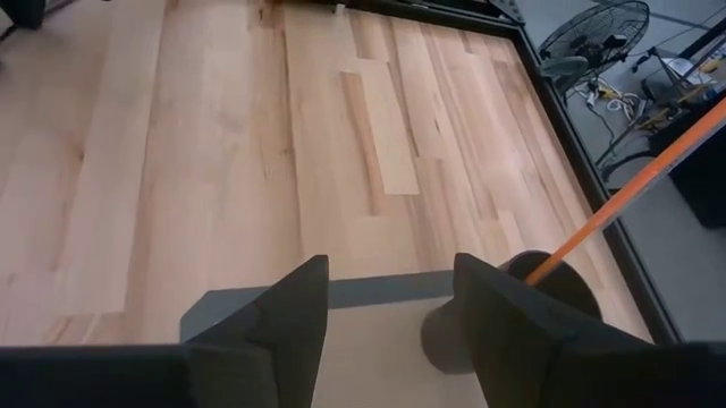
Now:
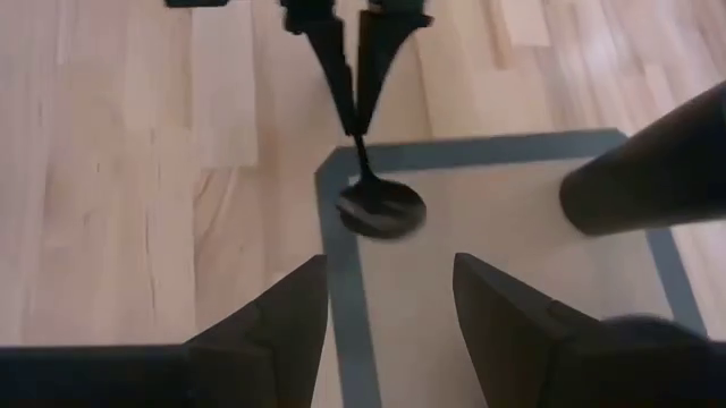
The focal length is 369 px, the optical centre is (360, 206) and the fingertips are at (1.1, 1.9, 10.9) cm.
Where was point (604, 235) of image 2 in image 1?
[459, 374]
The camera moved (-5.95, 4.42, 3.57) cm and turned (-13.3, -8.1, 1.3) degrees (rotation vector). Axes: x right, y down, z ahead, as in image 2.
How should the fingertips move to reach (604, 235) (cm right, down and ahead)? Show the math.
In image 1: (459, 374)
Lens distortion: small
Corrected for the turn = (459, 374) rotated by (13.3, 8.1, -1.3) degrees = (511, 281)
Parallax in x = 511 − 604 = -93 px
Pixels from centre = 511 − 360 = 151 px
Depth = (focal length × move right − pixels from centre × move ahead) / parallax = (369 × (-5.95) − 151 × 3.57) / (-93) = (-2195.55 − 539.07) / (-93) = -2734.62 / (-93) = 29.4 cm
Right of the camera ≈ 19.6 cm
Down from the camera ≈ 2.3 cm
Offset = (right, down, depth) − fingertips = (19.6, 2.3, 29.4) − (1.1, 1.9, 10.9) = (18.5, 0.4, 18.5) cm
Between the fingers? no
